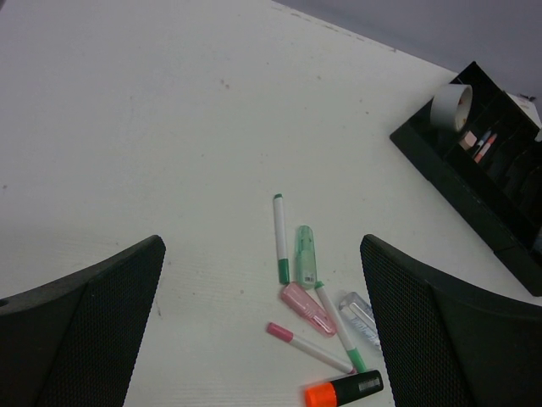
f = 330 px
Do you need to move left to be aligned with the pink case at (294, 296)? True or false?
False
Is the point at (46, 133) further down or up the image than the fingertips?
In the image, the point at (46, 133) appears further up.
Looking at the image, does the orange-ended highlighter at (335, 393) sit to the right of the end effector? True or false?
True
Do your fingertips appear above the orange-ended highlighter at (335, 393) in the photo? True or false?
True.
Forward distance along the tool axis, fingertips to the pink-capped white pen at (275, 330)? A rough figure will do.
69 mm ahead.
